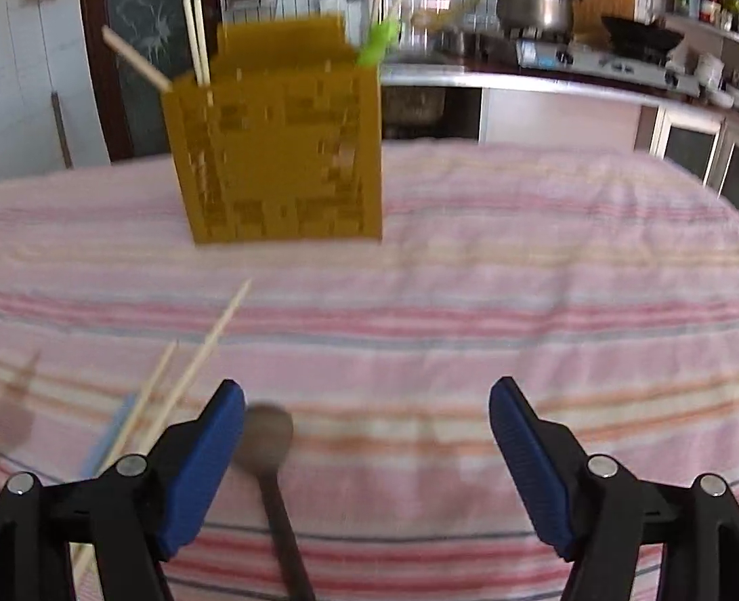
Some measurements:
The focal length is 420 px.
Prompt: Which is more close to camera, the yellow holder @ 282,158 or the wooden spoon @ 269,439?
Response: the wooden spoon

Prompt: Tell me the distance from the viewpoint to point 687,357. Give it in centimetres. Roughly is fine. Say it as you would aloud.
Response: twenty centimetres

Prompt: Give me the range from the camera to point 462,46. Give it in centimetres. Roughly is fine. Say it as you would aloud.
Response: one hundred twenty-two centimetres

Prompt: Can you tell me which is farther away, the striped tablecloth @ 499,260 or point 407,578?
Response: the striped tablecloth @ 499,260

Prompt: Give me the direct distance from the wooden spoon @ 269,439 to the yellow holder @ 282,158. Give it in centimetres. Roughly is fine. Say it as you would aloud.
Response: nineteen centimetres

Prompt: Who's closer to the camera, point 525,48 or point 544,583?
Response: point 544,583

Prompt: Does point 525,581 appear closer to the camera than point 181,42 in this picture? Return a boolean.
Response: true

